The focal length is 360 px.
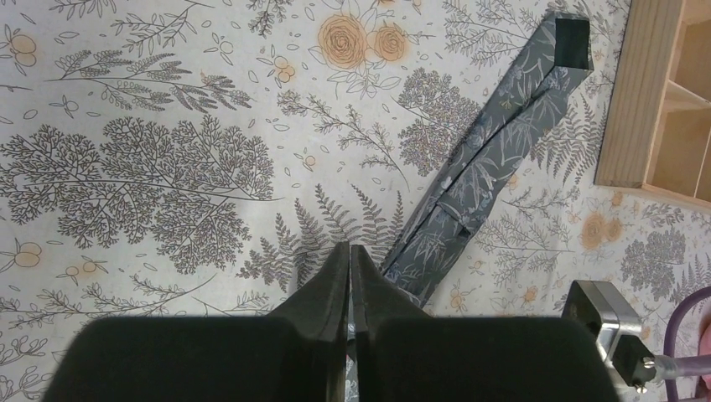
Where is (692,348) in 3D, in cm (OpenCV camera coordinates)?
(53.7, 23.1, 57.3)

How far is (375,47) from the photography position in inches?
11.10

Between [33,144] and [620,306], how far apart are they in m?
0.355

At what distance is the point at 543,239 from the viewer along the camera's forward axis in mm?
393

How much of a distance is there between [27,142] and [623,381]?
14.47 inches

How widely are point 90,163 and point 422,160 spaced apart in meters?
0.239

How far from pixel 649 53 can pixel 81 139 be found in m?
0.520

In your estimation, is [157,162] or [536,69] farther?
[536,69]

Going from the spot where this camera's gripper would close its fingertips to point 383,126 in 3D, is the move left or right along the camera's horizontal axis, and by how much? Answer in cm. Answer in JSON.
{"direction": "right", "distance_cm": 2.4}

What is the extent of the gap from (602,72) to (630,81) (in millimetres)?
31

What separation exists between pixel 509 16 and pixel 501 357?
381 millimetres

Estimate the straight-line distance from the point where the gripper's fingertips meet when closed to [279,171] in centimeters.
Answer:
13.3

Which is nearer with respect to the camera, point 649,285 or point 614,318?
point 614,318

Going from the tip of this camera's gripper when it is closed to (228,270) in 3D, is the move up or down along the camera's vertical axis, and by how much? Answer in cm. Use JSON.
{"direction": "down", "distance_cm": 2.8}

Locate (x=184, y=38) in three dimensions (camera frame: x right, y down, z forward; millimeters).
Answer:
(-110, -106, 227)

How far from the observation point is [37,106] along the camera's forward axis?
201mm

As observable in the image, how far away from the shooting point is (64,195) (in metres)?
0.212

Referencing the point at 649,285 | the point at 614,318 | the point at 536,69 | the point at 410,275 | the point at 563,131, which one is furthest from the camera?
the point at 649,285

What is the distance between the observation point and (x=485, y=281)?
14.35 inches

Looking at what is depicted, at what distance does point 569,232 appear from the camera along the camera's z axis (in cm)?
41.1

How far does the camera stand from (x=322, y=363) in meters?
0.048

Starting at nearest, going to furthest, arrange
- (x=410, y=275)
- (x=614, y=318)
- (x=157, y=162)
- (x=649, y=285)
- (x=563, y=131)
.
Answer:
(x=614, y=318) < (x=157, y=162) < (x=410, y=275) < (x=563, y=131) < (x=649, y=285)

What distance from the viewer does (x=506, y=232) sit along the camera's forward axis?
0.368 m

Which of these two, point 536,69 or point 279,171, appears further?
point 536,69

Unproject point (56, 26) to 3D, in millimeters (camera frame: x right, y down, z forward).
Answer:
(-169, -100, 200)

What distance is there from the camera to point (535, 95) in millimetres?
356

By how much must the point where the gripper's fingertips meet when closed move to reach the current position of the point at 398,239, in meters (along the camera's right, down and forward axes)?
(0.038, 0.011, 0.164)
